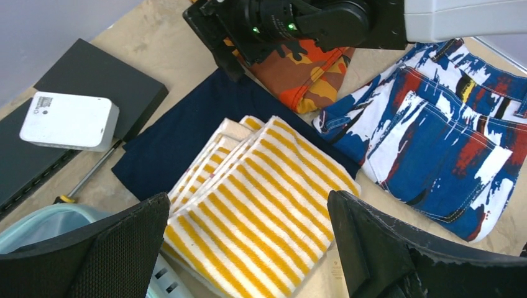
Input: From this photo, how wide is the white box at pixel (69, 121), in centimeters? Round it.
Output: ~7 centimeters
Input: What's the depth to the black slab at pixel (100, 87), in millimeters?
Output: ~383 millimeters
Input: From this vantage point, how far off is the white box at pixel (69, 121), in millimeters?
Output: ~343 millimeters
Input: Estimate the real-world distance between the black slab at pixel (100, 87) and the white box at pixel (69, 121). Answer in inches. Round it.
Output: ~3 inches
